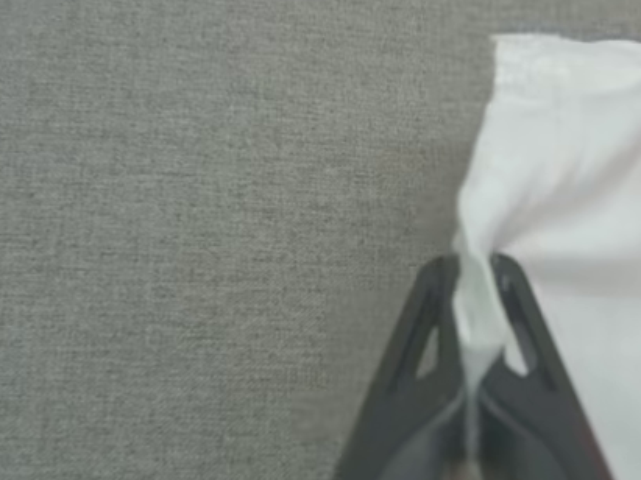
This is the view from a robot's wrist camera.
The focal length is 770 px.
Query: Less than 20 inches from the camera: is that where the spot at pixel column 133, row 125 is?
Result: yes
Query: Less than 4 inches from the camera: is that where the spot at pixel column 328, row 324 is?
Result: no
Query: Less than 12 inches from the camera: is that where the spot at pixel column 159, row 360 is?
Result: yes
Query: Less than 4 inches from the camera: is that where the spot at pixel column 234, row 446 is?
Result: no
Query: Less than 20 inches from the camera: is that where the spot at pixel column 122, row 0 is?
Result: yes
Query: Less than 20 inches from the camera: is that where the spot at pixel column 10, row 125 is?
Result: yes
